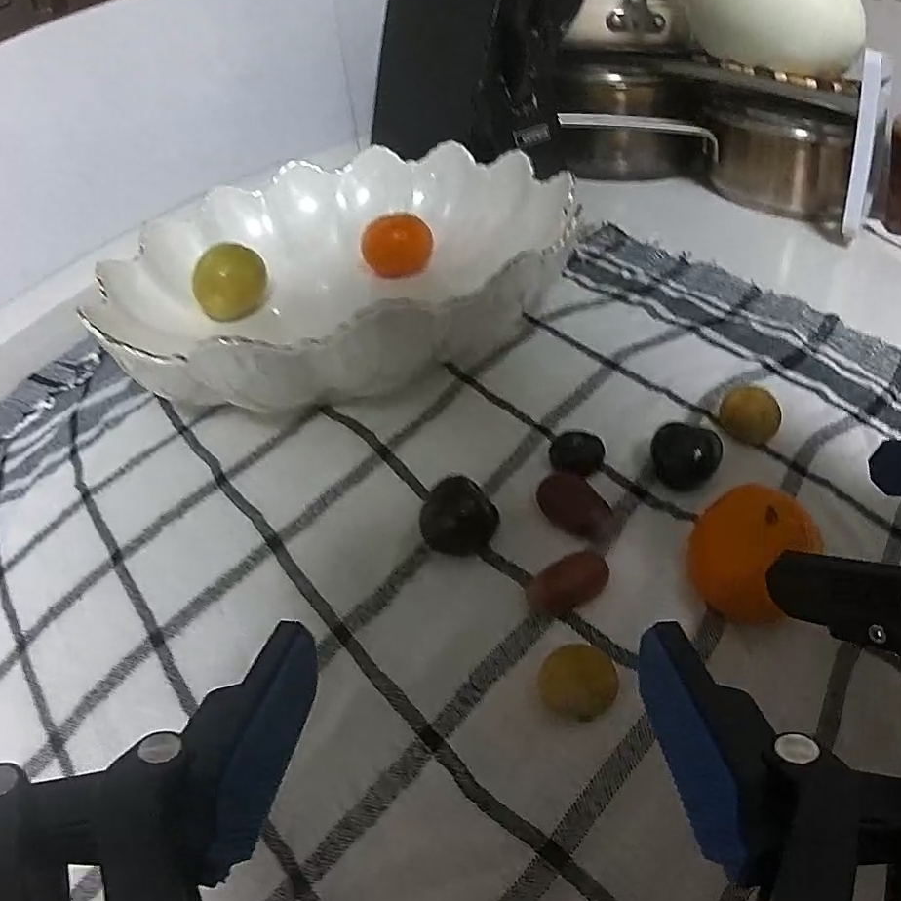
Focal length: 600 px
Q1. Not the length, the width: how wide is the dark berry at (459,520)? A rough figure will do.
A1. 3 cm

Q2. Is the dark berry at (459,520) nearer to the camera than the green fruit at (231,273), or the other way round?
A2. The dark berry

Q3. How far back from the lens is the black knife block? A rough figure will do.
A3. 33 cm

